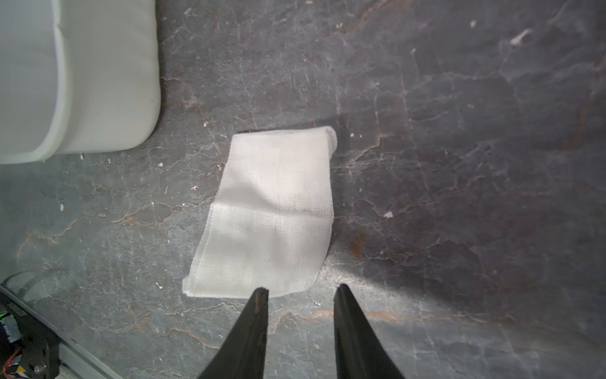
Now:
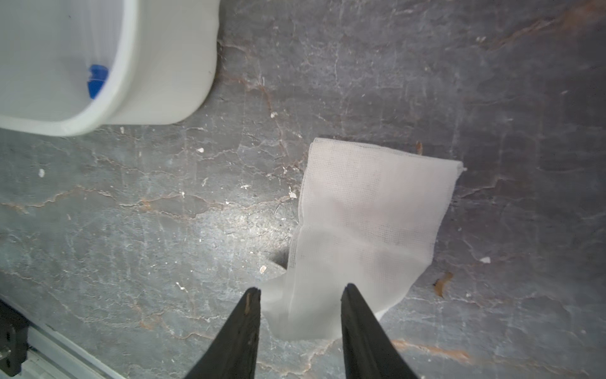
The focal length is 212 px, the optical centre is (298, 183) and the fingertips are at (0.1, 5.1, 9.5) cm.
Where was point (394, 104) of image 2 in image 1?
[287, 94]
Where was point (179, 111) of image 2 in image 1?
[135, 135]
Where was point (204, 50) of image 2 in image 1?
[143, 85]
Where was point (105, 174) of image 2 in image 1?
[101, 199]
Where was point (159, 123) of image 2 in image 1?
[123, 147]
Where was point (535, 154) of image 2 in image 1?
[404, 108]
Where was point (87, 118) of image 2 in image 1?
[45, 147]
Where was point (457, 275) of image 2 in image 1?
[368, 234]
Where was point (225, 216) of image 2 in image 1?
[183, 216]
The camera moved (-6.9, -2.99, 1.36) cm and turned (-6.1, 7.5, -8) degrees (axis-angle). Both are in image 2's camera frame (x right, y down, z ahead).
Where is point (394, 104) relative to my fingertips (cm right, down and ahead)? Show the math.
In image 1: (287, 94)
Lens distortion: small
With the camera's turn undone = (287, 94) rotated by (6.1, -7.5, 8) degrees = (273, 62)
Parallax in x = 273 - 394 = -121 px
Pixels from centre = 273 - 298 = -25 px
Depth = (focal length * move right - pixels from centre * move ahead) / parallax = (212 * (-6.9) - (-25) * 1.36) / (-121) = (-1462.8 - (-34)) / (-121) = -1428.8 / (-121) = 11.8 cm
Right of the camera ≈ 5.3 cm
Down from the camera ≈ -4.1 cm
Offset = (right, down, depth) - fingertips = (5.3, -4.1, 11.8) - (0.1, 5.1, 9.5) = (5.2, -9.2, 2.3) cm
Is that point where the fingertips would close? no
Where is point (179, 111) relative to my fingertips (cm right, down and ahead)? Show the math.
In image 1: (135, 135)
Lens distortion: small
With the camera's turn undone = (135, 135) rotated by (6.1, -7.5, 8) degrees = (89, 75)
Parallax in x = 89 - 179 = -90 px
Pixels from centre = 89 - 298 = -209 px
Depth = (focal length * move right - pixels from centre * move ahead) / parallax = (212 * (-6.9) - (-209) * 1.36) / (-90) = (-1462.8 - (-284.24)) / (-90) = -1178.56 / (-90) = 13.1 cm
Right of the camera ≈ -7.3 cm
Down from the camera ≈ -4.1 cm
Offset = (right, down, depth) - fingertips = (-7.3, -4.1, 13.1) - (0.1, 5.1, 9.5) = (-7.4, -9.2, 3.6) cm
Is that point where the fingertips would close? no
